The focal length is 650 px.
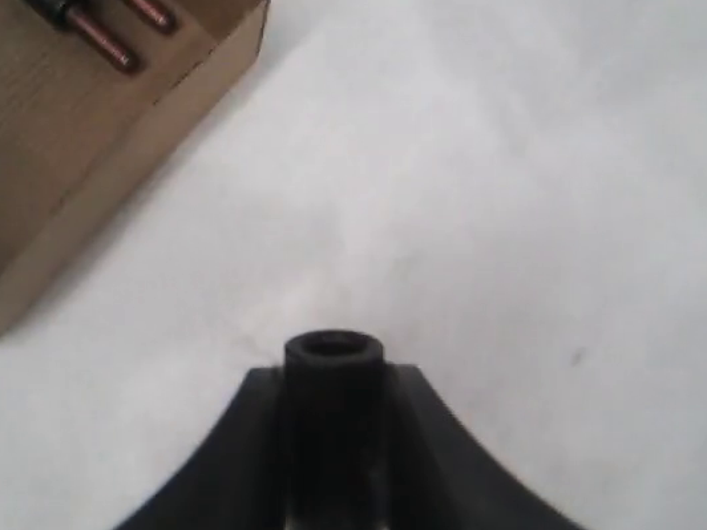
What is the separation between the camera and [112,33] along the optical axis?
0.704 feet

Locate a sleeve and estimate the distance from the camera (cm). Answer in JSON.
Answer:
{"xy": [331, 468], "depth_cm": 10.6}

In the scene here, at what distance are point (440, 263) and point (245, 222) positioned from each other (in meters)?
0.073

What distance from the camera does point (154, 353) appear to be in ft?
0.718

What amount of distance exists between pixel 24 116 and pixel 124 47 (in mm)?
40

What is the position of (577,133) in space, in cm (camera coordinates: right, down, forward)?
(8.6, -5.1, 25.5)

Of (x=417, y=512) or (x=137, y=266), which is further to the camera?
(x=137, y=266)

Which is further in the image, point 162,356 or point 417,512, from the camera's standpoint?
point 162,356

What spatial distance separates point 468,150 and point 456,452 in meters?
0.173

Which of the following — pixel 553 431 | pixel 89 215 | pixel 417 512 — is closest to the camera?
pixel 417 512

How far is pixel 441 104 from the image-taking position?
0.242 meters

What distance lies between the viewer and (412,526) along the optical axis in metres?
0.090

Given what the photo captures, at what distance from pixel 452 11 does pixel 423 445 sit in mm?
196

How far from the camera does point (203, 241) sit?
0.730 feet

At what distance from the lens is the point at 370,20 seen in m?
0.235

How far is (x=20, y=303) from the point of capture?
0.204 metres

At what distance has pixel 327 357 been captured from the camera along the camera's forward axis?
106 millimetres

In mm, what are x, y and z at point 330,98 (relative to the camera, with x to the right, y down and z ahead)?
(-8, -60, 232)
